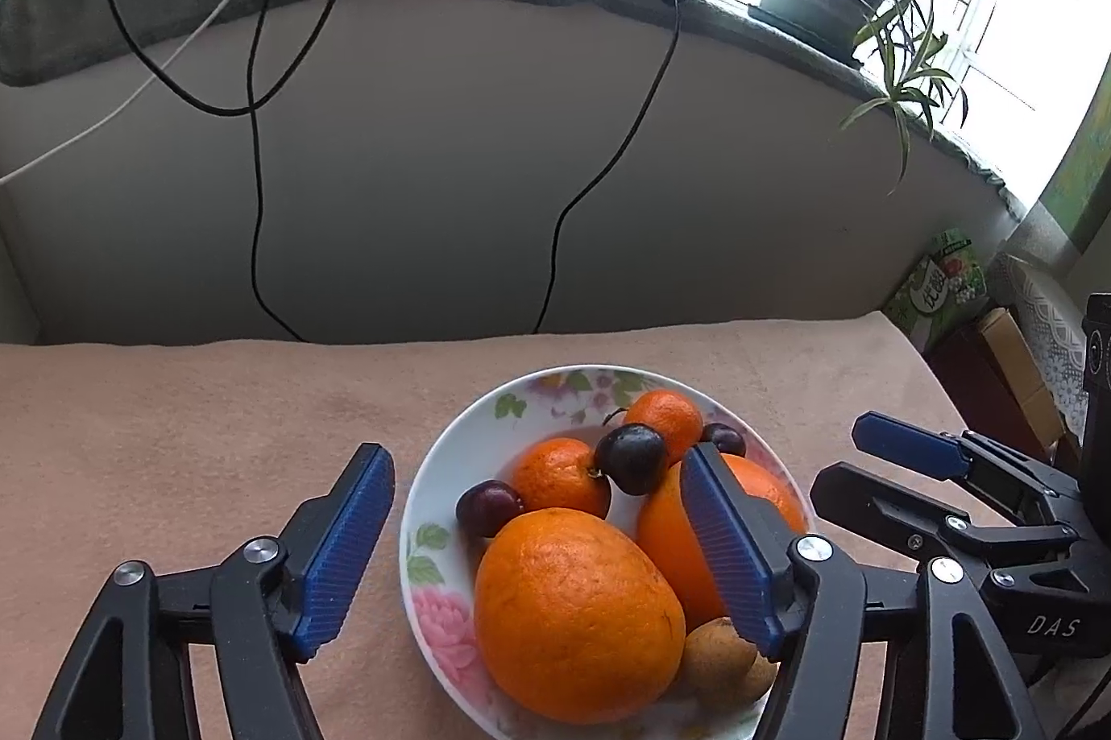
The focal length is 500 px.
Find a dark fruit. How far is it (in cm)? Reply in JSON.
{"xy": [629, 455], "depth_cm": 17.3}
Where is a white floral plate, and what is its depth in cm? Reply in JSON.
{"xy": [669, 738], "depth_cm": 12.2}
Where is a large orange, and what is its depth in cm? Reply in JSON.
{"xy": [580, 630], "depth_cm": 10.8}
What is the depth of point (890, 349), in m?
0.38
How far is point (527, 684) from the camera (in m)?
0.11
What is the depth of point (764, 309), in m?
0.60
